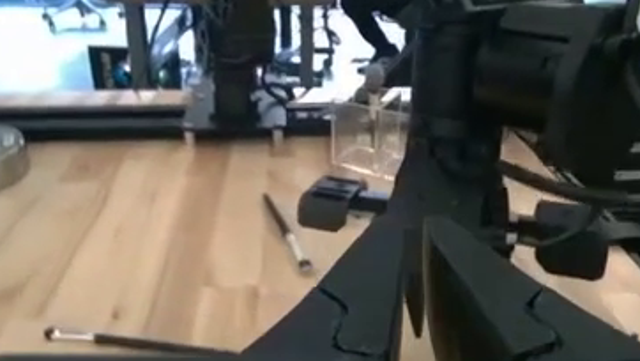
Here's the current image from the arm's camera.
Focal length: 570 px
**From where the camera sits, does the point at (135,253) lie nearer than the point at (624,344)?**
no

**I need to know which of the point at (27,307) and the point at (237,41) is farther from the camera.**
the point at (237,41)

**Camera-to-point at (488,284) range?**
~3.0 inches

